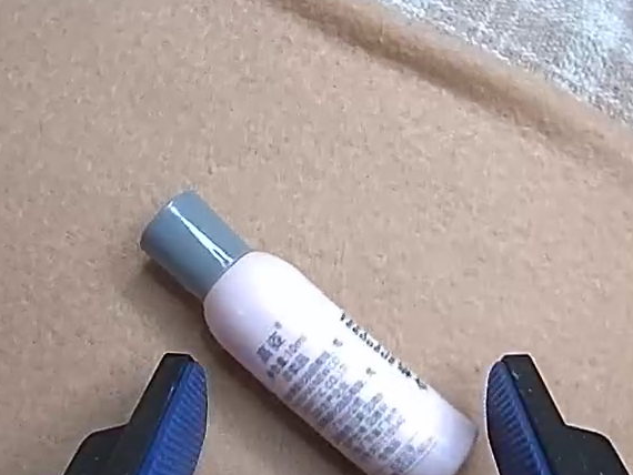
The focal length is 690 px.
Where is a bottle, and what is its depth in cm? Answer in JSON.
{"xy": [270, 316], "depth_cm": 12.0}
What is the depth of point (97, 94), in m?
0.146
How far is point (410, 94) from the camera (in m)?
0.155
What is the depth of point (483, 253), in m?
0.145
